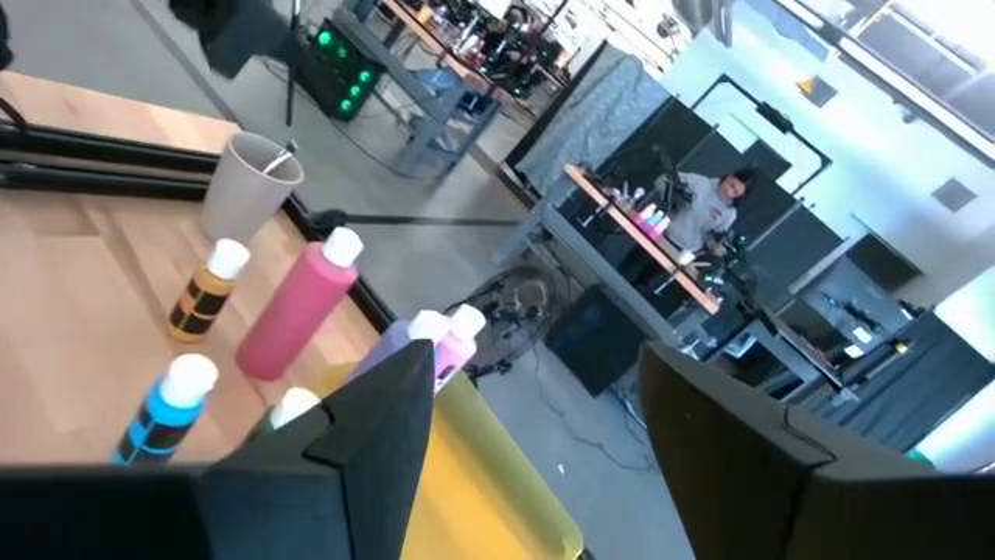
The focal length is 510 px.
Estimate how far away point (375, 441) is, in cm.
6.9
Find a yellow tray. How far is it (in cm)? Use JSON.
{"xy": [488, 514], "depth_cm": 52.7}
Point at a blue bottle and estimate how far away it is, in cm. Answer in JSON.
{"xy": [174, 403], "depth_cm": 30.7}
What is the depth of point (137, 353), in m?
0.402
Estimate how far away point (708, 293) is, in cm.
288.3
